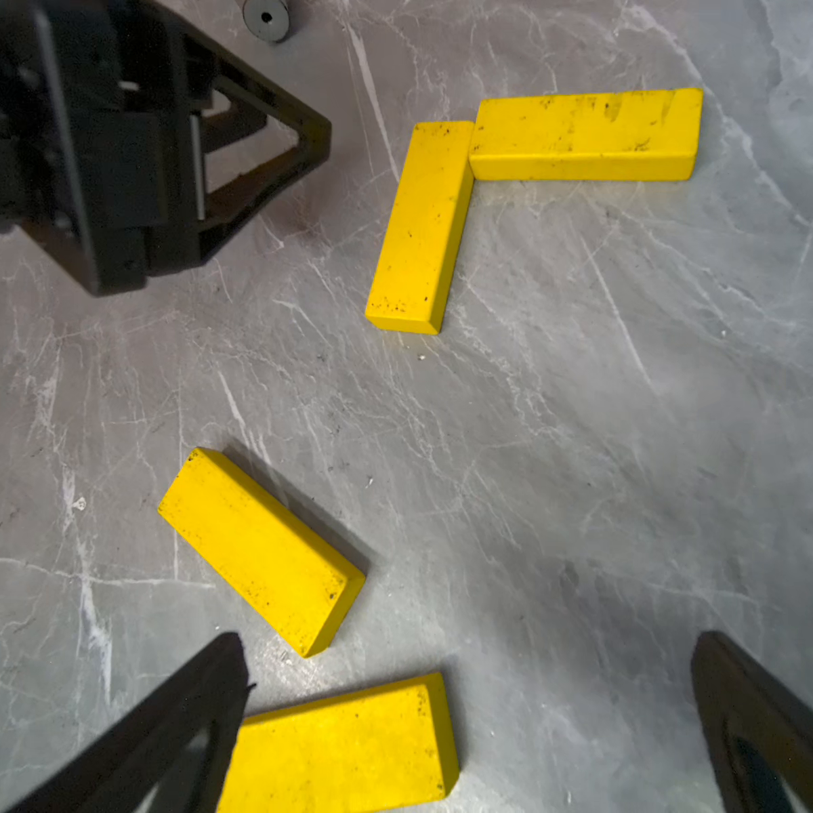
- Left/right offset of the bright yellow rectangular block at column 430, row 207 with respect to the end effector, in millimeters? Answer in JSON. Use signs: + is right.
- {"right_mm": -18}
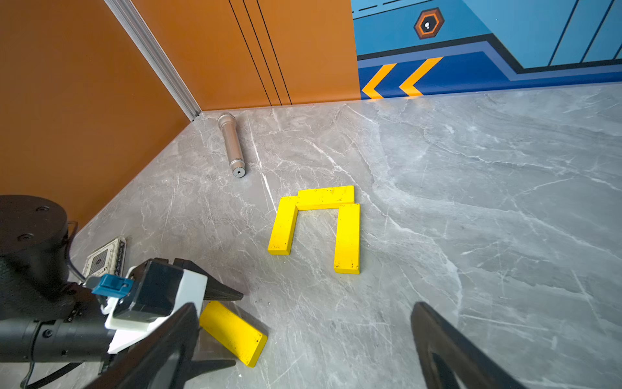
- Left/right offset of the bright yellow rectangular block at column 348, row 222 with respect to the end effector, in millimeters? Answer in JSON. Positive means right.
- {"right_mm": 58}
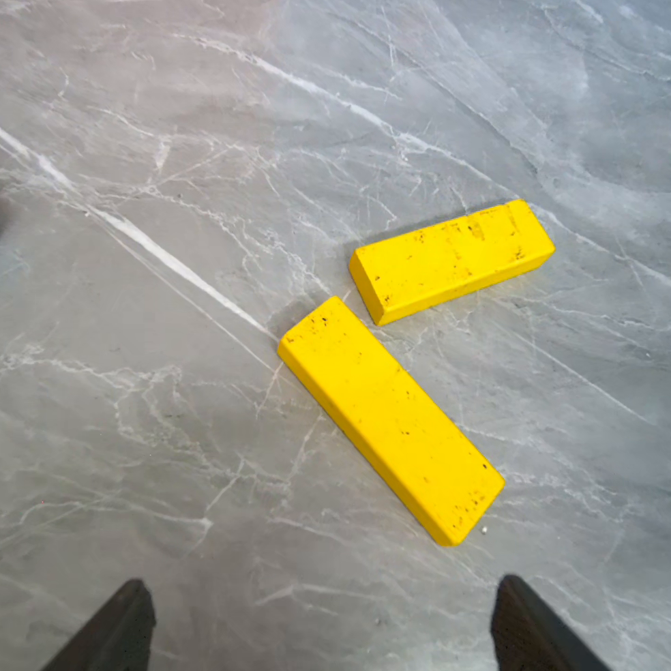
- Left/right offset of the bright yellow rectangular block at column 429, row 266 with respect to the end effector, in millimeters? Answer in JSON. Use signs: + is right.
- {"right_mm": 43}
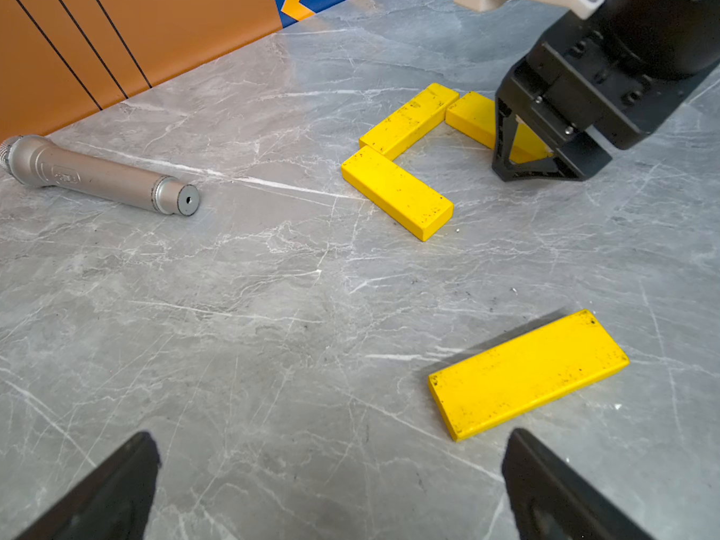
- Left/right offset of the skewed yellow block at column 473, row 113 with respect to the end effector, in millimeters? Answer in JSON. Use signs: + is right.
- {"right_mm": 113}
